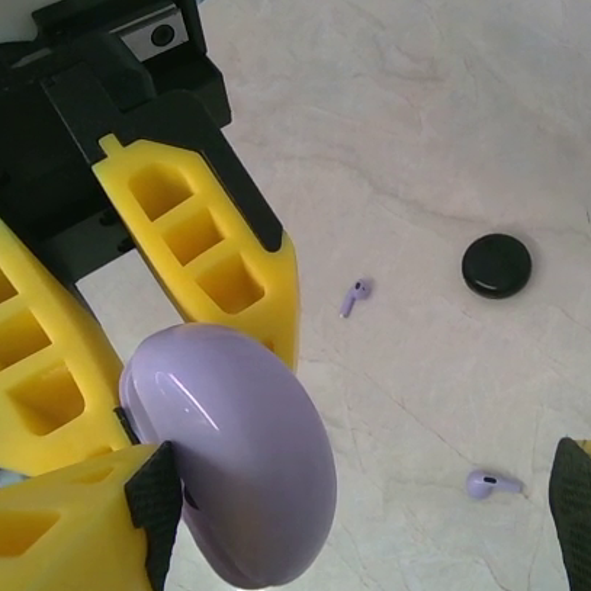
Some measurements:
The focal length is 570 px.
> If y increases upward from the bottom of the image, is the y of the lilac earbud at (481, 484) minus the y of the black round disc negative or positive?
negative
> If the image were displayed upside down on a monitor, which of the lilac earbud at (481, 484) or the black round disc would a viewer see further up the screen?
the lilac earbud
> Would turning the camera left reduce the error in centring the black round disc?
no
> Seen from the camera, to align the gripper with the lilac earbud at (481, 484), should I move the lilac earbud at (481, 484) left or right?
left
